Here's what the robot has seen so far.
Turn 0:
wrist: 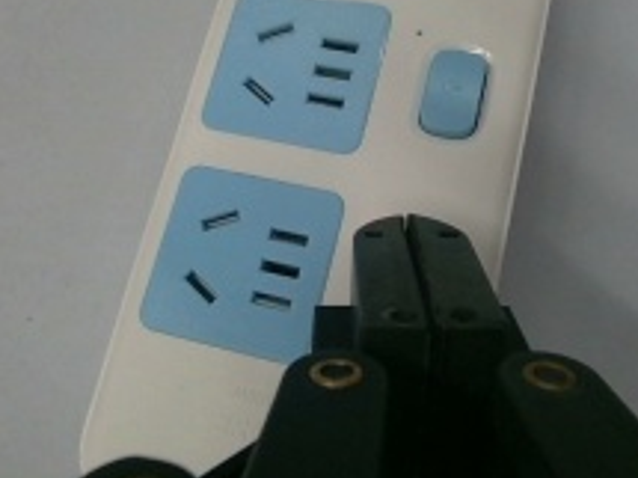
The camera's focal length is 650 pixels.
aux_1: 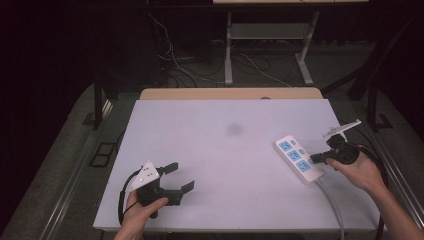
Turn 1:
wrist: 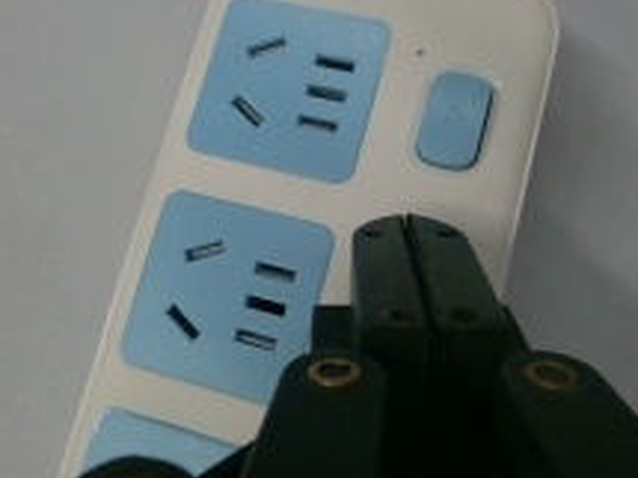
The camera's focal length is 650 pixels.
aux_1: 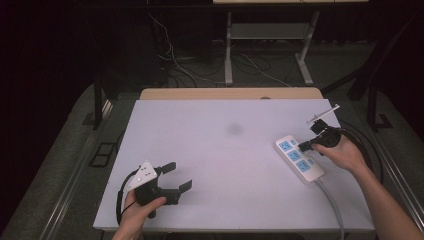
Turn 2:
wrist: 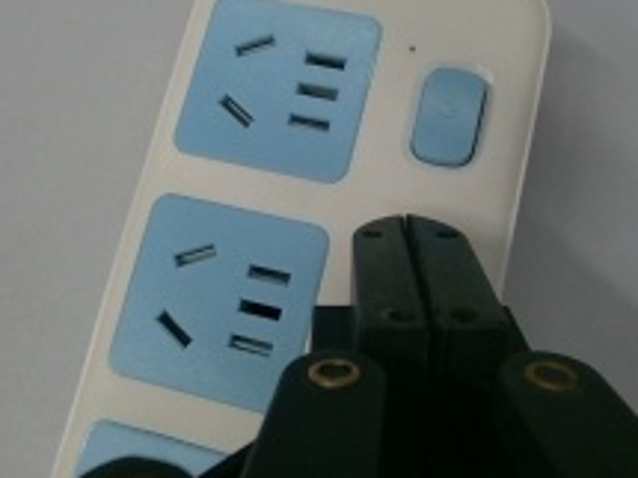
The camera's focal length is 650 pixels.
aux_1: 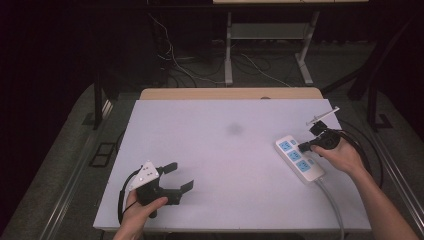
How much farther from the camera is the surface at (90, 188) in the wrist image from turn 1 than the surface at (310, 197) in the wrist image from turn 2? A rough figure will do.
44 mm
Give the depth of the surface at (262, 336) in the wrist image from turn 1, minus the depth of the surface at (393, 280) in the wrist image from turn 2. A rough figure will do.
34 mm
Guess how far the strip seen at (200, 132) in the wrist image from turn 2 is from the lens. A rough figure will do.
121 mm
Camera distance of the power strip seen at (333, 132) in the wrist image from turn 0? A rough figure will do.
128 mm
